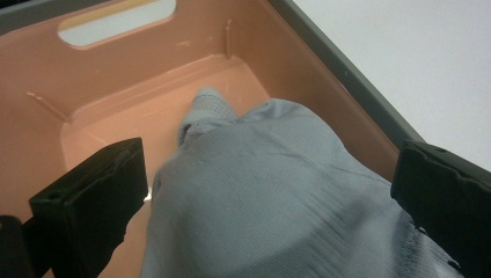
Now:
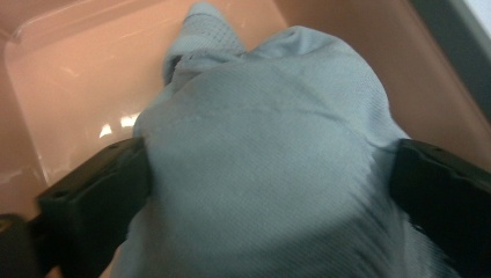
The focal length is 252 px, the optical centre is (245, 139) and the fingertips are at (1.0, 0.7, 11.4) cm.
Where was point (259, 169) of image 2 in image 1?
[240, 192]
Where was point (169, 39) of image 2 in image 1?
[182, 114]
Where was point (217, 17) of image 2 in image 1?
[217, 97]
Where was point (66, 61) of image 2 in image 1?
[102, 135]
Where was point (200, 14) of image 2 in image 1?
[205, 95]
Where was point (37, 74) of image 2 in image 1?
[81, 144]
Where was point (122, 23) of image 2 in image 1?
[146, 105]
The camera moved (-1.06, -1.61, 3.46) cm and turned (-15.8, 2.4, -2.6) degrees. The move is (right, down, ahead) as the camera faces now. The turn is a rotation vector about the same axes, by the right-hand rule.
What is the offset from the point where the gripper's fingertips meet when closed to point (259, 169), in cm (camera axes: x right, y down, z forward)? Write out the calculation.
Match in image 1: (240, 192)
Lens distortion: small
Corrected for the turn = (240, 192) rotated by (15.8, -2.4, 2.6) degrees = (229, 121)
Shift in y = 121 - 169 = -48 px
Pixels from centre = 121 - 139 = -18 px
Depth = (focal length · move down - pixels from centre · move ahead) / shift = (252 · (-1.61) - (-18) · 3.46) / (-48) = (-405.72 - (-62.28)) / (-48) = -343.44 / (-48) = 7.2 cm
Right of the camera = (x - centre x) · depth / focal length = (259 - 245) · 7.2 / 252 = 0.4 cm
Down from the camera = (y - centre y) · depth / focal length = (169 - 139) · 7.2 / 252 = 0.9 cm
From the fingertips = (right, down, depth) - fingertips = (0.4, 0.9, 7.2) - (1.0, 0.7, 11.4) = (-0.6, 0.2, -4.2) cm
Would the fingertips close on that exact spot? maybe
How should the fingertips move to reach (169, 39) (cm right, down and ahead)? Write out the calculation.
Match in image 1: (182, 114)
Lens distortion: small
Corrected for the turn = (182, 114) rotated by (15.8, -2.4, 2.6) degrees = (169, 36)
Shift in y = 36 - 39 = -3 px, too small to triangulate
Estimated depth ≈ 16.4 cm
Right of the camera = (x - centre x) · depth / focal length = (169 - 245) · 16.4 / 252 = -4.9 cm
Down from the camera = (y - centre y) · depth / focal length = (39 - 139) · 16.4 / 252 = -6.5 cm
From the fingertips = (right, down, depth) - fingertips = (-4.9, -6.5, 16.4) - (1.0, 0.7, 11.4) = (-5.9, -7.2, 5.0) cm
Would the fingertips close on that exact spot? no
